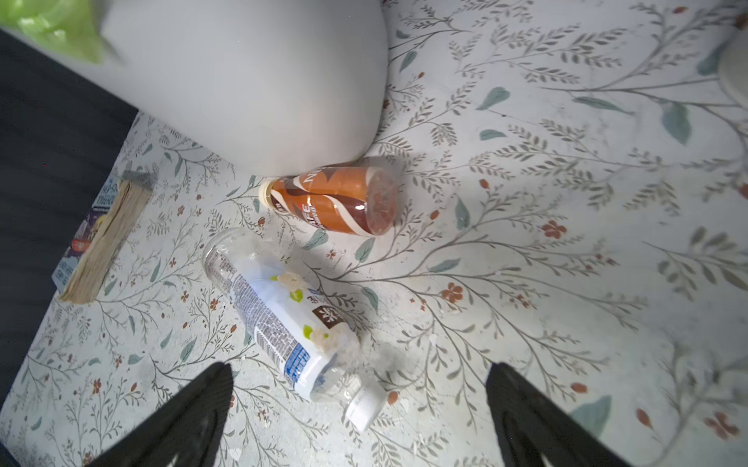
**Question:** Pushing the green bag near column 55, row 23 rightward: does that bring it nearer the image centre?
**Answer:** yes

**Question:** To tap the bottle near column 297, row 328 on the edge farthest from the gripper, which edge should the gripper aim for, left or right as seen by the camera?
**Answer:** left

